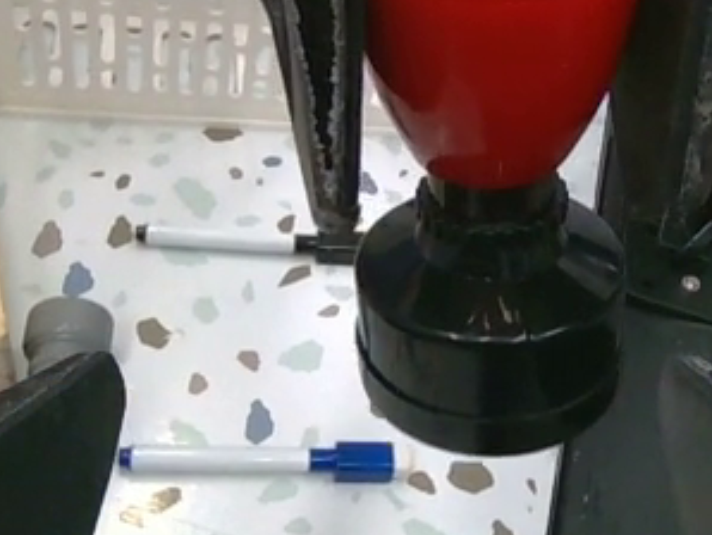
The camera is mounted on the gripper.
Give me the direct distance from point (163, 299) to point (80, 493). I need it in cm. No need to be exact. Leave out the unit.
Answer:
28
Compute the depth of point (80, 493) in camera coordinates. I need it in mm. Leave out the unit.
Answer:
137
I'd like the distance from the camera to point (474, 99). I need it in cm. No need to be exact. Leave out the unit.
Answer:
10
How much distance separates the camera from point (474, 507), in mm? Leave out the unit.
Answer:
374
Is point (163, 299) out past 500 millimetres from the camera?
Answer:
no
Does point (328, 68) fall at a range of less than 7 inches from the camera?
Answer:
yes
